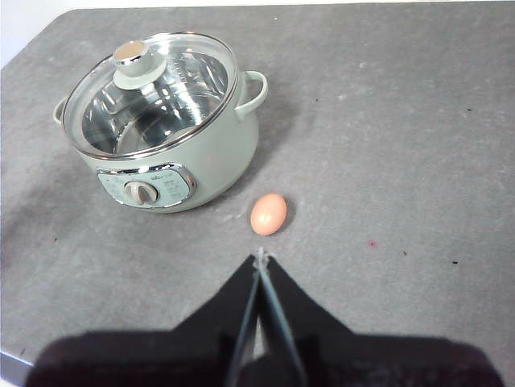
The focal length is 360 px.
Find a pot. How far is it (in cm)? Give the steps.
Position in the image: (186, 153)
Edges: (103, 185), (233, 55)
Span in pixels = √((233 − 103)² + (185 − 55)²) = 184 px
Real span ≈ 23.6 cm
Depth = focal length × real span ÷ span in pixels = 360 × 23.6 ÷ 184 = 46.2 cm
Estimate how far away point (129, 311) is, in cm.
45.1
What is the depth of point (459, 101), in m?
0.532
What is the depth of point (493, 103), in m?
0.517
